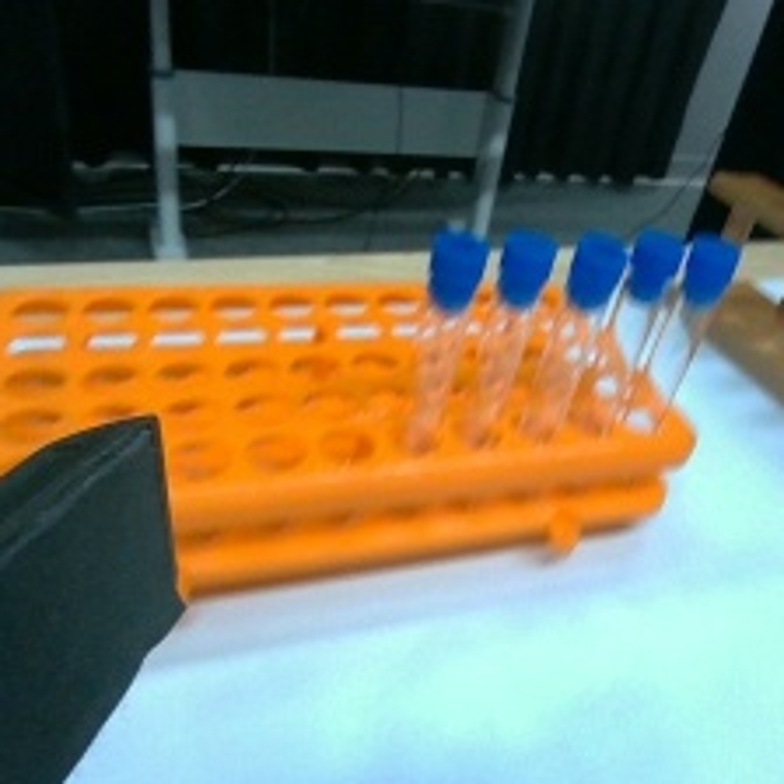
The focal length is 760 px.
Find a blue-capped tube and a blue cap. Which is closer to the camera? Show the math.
Blue-capped tube: pixel (579, 323), depth: about 23.5 cm
Blue cap: pixel (460, 253), depth: about 20.7 cm
Comparison: 20.7 < 23.5
Closer to the camera: blue cap
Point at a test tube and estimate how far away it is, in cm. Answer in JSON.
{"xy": [526, 260], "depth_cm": 21.8}
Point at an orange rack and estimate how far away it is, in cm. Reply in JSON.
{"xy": [267, 372], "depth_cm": 27.1}
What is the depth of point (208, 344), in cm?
27.3
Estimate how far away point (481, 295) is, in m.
0.343
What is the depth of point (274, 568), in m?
0.240
